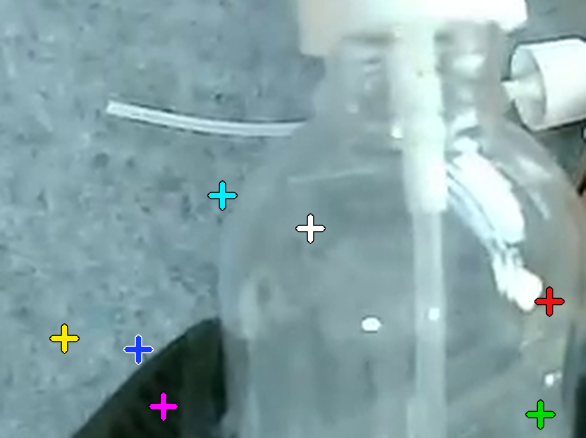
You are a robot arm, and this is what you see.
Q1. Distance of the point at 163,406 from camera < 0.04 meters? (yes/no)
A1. no

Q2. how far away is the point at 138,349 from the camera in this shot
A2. 0.240 meters

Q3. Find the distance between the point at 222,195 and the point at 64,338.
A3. 0.050 meters

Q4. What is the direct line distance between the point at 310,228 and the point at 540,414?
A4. 0.037 meters

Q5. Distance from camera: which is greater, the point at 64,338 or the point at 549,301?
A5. the point at 64,338

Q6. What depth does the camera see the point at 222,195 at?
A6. 0.257 meters

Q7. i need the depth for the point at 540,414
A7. 0.121 meters

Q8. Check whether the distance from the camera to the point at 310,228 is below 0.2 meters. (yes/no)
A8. yes

